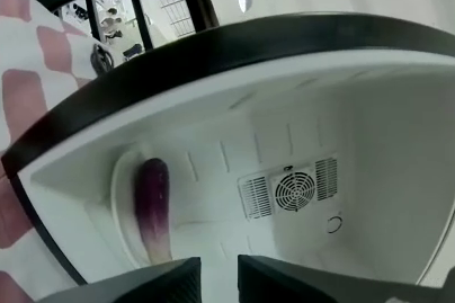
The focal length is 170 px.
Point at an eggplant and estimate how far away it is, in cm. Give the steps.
Pixel: (151, 207)
Endpoints: (135, 211), (168, 210)
Size in pixels = √((168 - 135)² + (211 - 210)²) = 33 px
True size ≈ 4.5 cm
Distance = focal length × true size / size in pixels = 170 × 4.5 / 33 = 23.2 cm
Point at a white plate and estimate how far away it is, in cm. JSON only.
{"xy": [122, 187], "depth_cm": 21.1}
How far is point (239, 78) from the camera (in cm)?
7.7
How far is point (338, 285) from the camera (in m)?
0.046
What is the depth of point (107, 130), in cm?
8.4
